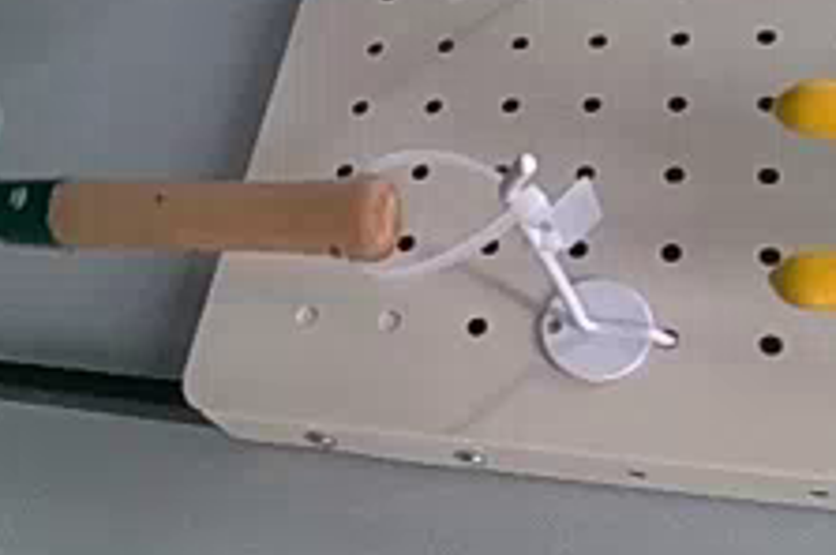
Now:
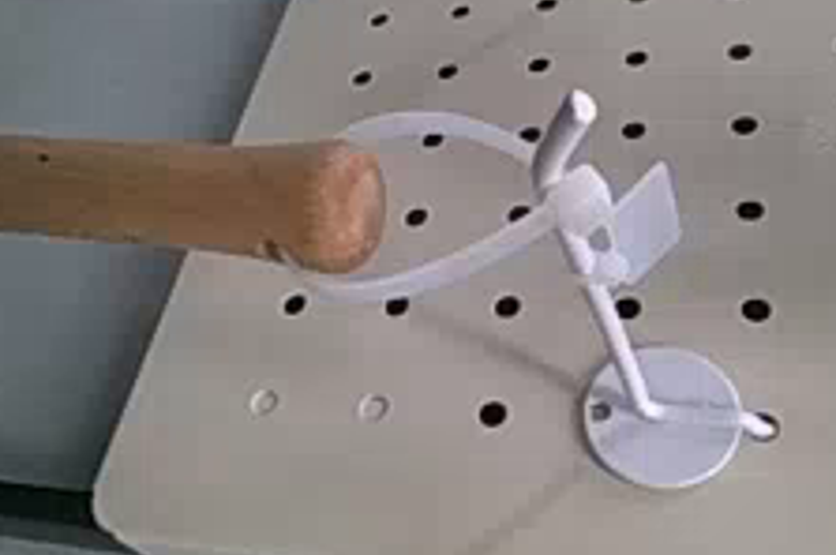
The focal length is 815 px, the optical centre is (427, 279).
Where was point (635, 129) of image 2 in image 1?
[593, 103]
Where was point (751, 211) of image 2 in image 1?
[676, 176]
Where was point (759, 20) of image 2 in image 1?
[697, 11]
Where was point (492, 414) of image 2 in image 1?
[477, 326]
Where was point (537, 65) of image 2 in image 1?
[519, 43]
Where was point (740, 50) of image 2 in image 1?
[680, 38]
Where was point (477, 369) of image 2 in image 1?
[466, 293]
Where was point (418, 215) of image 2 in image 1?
[421, 170]
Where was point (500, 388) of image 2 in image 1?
[482, 307]
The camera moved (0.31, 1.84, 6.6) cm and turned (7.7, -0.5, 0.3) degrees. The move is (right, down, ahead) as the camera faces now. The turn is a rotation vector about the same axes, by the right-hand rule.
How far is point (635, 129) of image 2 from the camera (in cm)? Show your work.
Same point in image 1: (593, 103)
Lens distortion: small
With the camera's turn undone = (593, 103) rotated by (-7.7, 0.5, -0.3) degrees = (596, 214)
Disparity in y = 214 − 129 = 85 px
Pixels from centre = 214 − 279 = -65 px
Depth = (focal length × move down − pixels from centre × move ahead) / disparity = (815 × 1.84 − (-65) × 6.6) / 85 = (1499.6 − (-429)) / 85 = 1928.6 / 85 = 22.7 cm
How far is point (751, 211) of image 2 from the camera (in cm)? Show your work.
Same point in image 1: (676, 176)
Lens distortion: small
With the camera's turn undone = (676, 176) rotated by (-7.7, 0.5, -0.3) degrees = (682, 285)
Disparity in y = 285 − 211 = 74 px
Pixels from centre = 285 − 279 = 6 px
Depth = (focal length × move down − pixels from centre × move ahead) / disparity = (815 × 1.84 − 6 × 6.6) / 74 = (1499.6 − 39.6) / 74 = 1460 / 74 = 19.7 cm
